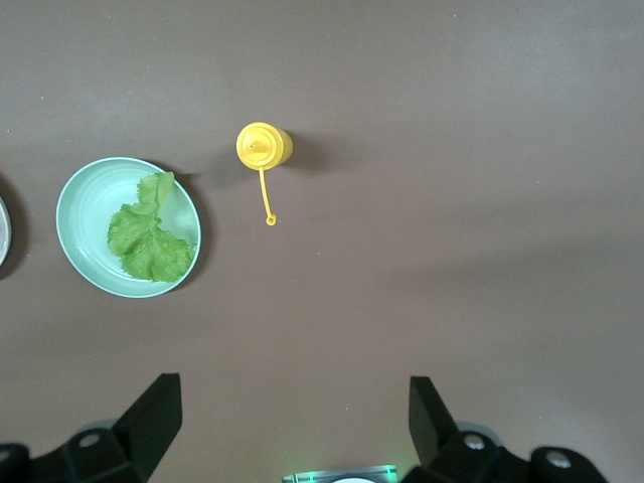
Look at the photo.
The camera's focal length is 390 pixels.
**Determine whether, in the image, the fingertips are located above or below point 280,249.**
below

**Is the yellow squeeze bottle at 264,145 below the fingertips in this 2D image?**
no

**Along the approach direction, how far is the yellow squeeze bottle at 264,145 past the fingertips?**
23.5 centimetres

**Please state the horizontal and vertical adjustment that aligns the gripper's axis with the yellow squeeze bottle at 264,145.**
left by 4.6 centimetres / up by 12.9 centimetres

